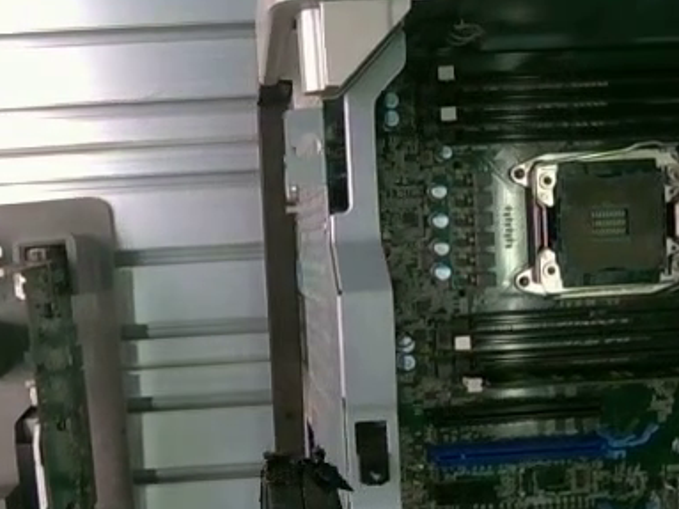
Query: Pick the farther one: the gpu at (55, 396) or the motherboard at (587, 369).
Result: The motherboard
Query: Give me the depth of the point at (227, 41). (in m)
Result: 0.374 metres
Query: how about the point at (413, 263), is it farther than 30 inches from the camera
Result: Nope
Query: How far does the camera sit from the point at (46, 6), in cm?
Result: 36.1 centimetres
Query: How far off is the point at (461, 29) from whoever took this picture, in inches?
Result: 12.9 inches
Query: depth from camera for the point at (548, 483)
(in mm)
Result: 379 millimetres
